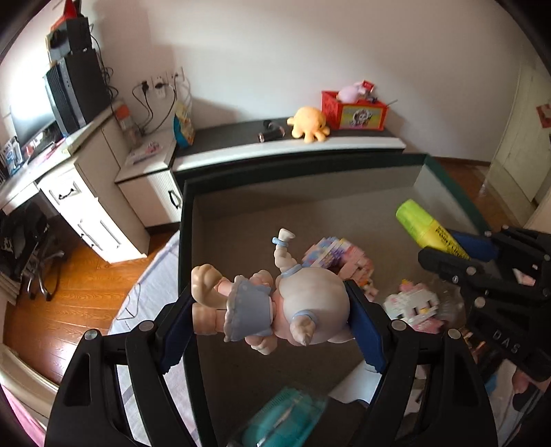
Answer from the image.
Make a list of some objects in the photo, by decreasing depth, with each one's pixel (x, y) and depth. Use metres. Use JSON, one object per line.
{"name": "red toy box", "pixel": [363, 114], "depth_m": 0.923}
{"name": "orange octopus plush", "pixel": [310, 122], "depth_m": 0.857}
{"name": "white drawer cabinet", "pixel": [149, 185], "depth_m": 0.828}
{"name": "pink block toy", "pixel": [350, 262], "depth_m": 0.150}

